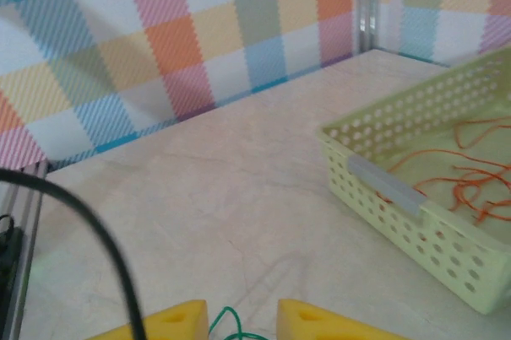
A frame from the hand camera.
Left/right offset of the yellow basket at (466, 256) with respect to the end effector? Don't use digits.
Right by six inches.
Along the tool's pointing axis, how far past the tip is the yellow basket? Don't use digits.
Five inches.
